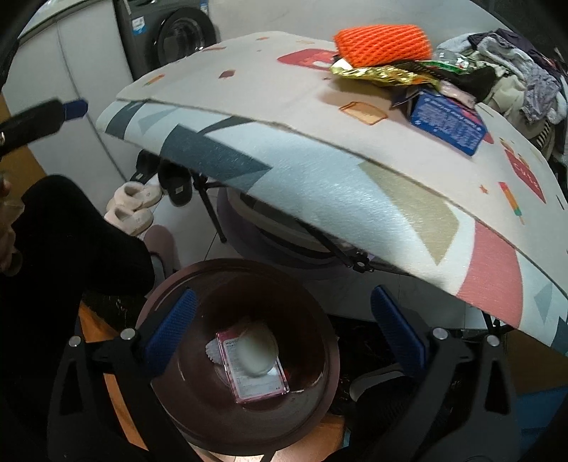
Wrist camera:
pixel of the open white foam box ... Can't see any open white foam box.
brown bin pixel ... column 320, row 341
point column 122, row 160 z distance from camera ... 29 in.
